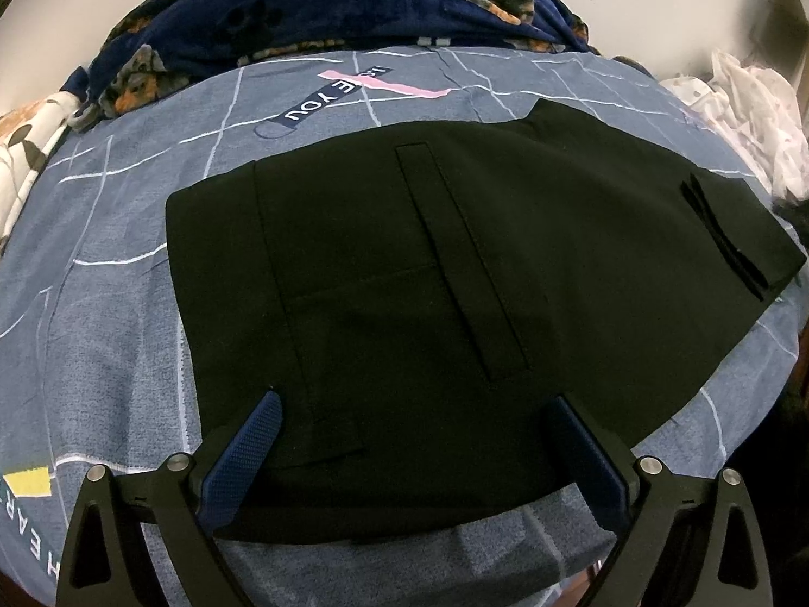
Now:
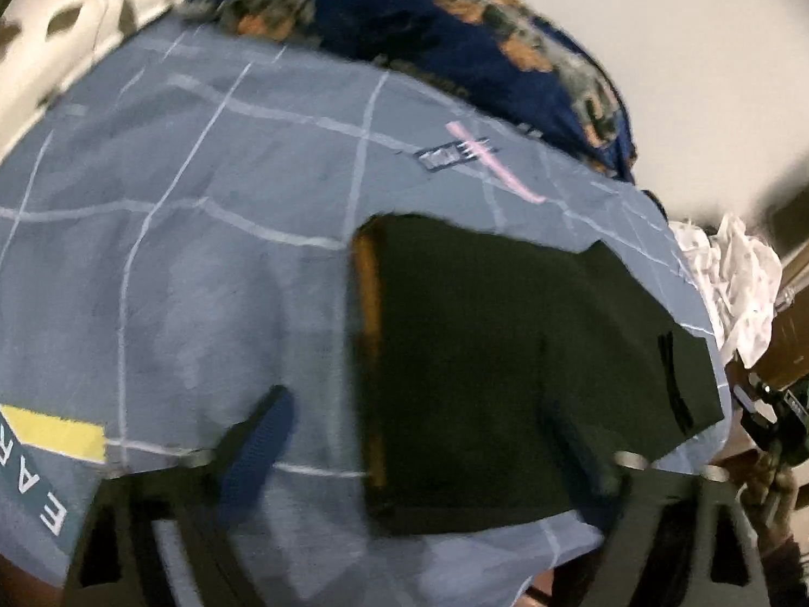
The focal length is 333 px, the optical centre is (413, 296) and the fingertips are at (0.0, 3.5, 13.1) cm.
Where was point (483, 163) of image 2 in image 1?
[367, 88]
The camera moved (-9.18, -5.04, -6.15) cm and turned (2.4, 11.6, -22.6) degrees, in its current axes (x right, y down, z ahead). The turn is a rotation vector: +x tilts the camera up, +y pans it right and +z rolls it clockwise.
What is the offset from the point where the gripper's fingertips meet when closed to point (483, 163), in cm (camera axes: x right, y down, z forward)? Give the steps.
Match in image 1: (367, 88)
Lens distortion: large, but it has little effect on this depth
With the camera's turn undone = (367, 88) rotated by (-2.4, -11.6, 22.6) degrees = (382, 87)
Disparity in x = 382 - 483 = -101 px
Pixels from centre = 382 - 413 = -31 px
Depth = (focal length * move right - pixels from centre * move ahead) / disparity = (333 * (-9.18) - (-31) * (-6.15)) / (-101) = (-3056.94 - 190.65) / (-101) = -3247.59 / (-101) = 32.2 cm
Right of the camera: about 7.3 cm
Down from the camera: about -13.9 cm
Offset = (right, down, depth) - fingertips = (7.3, -13.9, 32.2) - (0.0, 3.5, 13.1) = (7.3, -17.4, 19.1) cm
Between the fingers? no
